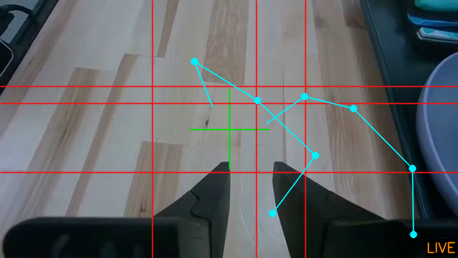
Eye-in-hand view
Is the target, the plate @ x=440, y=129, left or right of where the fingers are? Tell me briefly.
Right, I think.
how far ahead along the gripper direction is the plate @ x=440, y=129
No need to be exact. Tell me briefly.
The plate @ x=440, y=129: 0.12 m.
